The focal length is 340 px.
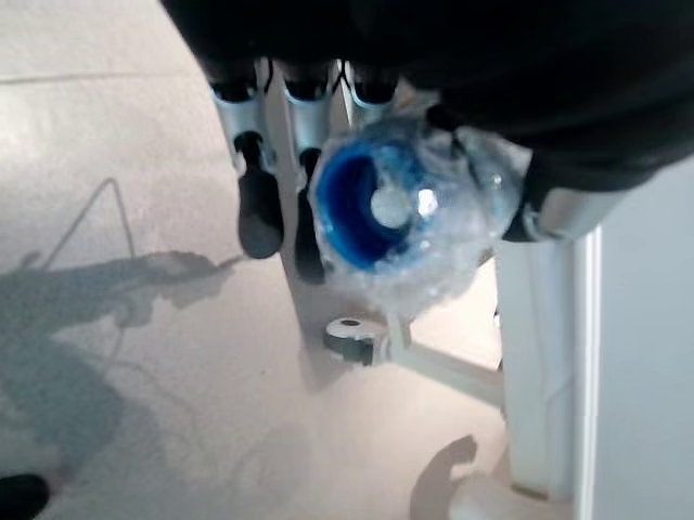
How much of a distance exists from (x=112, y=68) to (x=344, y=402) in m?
0.71

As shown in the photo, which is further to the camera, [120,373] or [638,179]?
[120,373]

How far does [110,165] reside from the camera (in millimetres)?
467

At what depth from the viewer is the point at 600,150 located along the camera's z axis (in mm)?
61

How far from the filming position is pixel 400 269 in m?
0.10

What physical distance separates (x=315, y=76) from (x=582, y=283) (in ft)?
0.73

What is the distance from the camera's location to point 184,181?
527mm

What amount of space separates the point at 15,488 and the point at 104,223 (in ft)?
1.15

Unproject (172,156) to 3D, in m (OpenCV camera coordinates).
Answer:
(-0.273, -0.185, 0.514)

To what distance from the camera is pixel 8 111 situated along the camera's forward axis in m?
0.40

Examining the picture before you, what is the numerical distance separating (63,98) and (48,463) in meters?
0.47

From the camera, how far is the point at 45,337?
437 mm

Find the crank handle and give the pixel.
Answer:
[407,210]

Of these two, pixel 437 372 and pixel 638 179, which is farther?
pixel 437 372

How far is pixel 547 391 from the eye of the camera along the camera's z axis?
30.4cm

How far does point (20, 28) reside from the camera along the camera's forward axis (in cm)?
39.7

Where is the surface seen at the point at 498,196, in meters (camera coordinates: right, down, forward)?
(0.037, -0.021, 0.087)

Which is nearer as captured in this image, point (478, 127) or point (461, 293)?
point (478, 127)
